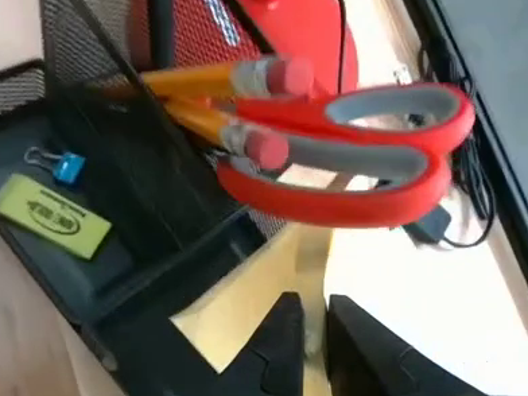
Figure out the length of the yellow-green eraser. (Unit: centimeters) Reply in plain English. Roughly 4.9 centimetres.
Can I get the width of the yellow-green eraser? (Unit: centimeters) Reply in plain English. Around 2.1 centimetres across.
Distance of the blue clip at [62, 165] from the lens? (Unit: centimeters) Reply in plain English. I'd estimate 20.7 centimetres.
